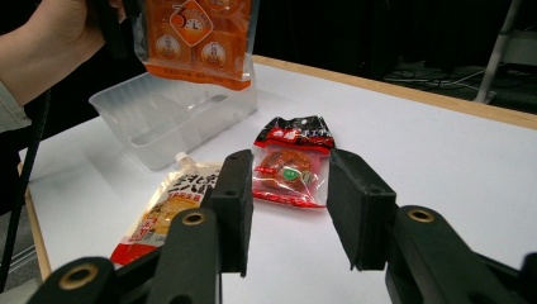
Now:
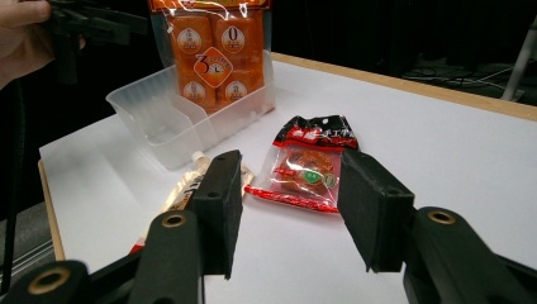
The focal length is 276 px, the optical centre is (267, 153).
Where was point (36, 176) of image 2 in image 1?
[14, 181]
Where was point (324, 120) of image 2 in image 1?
[303, 121]
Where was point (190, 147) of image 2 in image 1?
[174, 148]
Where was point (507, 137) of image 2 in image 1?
[470, 135]
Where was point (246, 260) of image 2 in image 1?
hidden
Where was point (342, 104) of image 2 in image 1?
[321, 105]
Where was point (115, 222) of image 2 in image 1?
[99, 222]
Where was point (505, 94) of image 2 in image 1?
[479, 95]
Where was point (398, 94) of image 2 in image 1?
[373, 95]
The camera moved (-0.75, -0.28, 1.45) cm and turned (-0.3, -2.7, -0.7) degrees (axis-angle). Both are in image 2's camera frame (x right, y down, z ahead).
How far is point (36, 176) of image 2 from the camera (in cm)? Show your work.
Match in image 1: (14, 181)
Lens distortion: small
With the camera's turn undone = (14, 181) rotated by (0.3, 2.7, 0.7) degrees = (37, 176)
Parallax in x = 37 − 36 = 1 px, too small to triangulate
Estimated depth ≈ 120.2 cm
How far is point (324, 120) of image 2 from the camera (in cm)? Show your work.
Match in image 1: (303, 121)
Lens distortion: small
With the camera's turn undone = (303, 121) rotated by (0.3, 2.7, 0.7) degrees = (317, 120)
Parallax in x = 317 − 324 = -7 px, too small to triangulate
Estimated depth ≈ 37.2 cm
